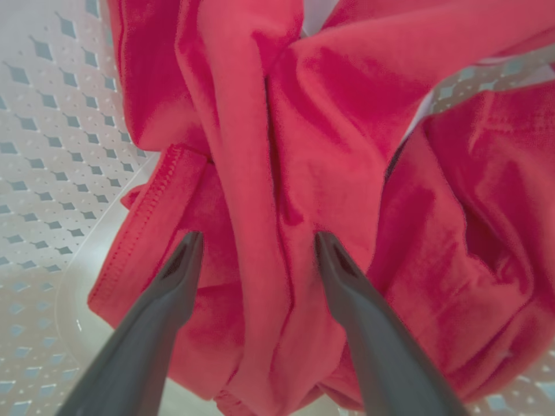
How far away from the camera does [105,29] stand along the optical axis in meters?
0.113

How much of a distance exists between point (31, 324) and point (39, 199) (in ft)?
0.252

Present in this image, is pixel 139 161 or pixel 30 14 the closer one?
pixel 30 14

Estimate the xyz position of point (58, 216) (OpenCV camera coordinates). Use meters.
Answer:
(-0.126, 0.005, 0.155)

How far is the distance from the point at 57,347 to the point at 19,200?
9.1 cm

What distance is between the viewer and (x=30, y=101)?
10.7cm

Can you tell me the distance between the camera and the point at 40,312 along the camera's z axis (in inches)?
6.26

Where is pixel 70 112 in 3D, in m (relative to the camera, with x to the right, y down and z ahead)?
(-0.098, -0.045, 0.126)

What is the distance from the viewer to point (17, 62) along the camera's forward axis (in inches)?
3.73

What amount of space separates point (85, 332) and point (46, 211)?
0.250ft

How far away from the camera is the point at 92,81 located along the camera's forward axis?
12.4 centimetres

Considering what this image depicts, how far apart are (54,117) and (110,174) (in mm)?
52

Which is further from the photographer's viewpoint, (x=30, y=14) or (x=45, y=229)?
(x=45, y=229)

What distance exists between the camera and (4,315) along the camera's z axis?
0.470 feet

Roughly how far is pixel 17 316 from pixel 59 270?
0.103 feet

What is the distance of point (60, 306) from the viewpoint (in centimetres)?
16.5

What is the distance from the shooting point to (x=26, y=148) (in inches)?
4.62

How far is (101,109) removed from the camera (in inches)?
5.42

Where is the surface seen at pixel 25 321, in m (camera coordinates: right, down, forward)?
(-0.146, 0.066, 0.152)

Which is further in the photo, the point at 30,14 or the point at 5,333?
the point at 5,333

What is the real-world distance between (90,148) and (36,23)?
0.067 meters
